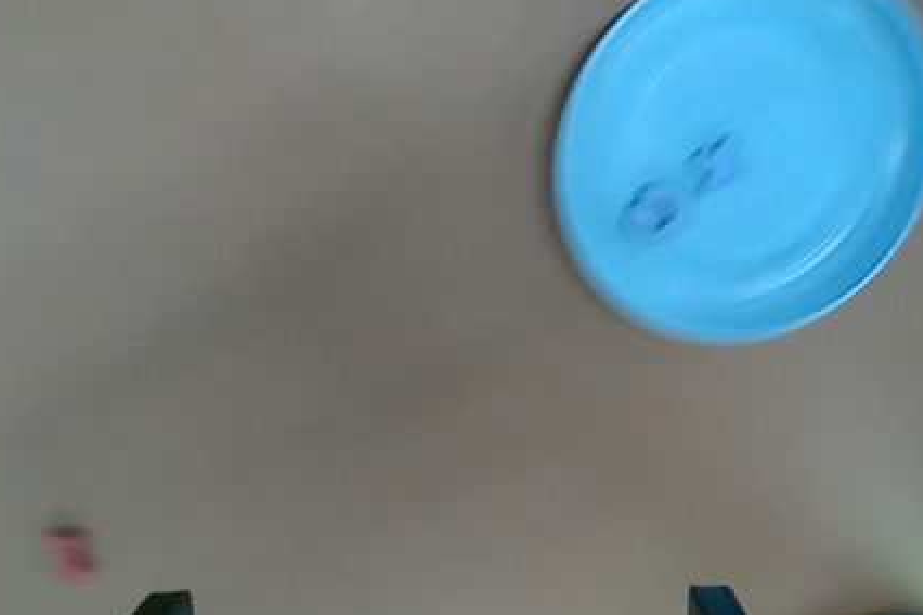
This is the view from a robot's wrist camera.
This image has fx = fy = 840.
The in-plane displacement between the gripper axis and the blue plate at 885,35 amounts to 0.204 metres to the right and 0.159 metres up.
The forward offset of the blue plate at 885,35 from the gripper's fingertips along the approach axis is 0.264 metres.
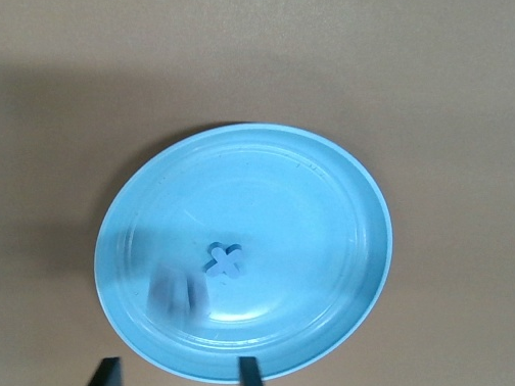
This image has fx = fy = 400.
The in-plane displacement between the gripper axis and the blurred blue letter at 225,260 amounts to 0.026 metres to the right and 0.028 metres up.
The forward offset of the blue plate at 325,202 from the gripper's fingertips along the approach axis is 0.106 metres.
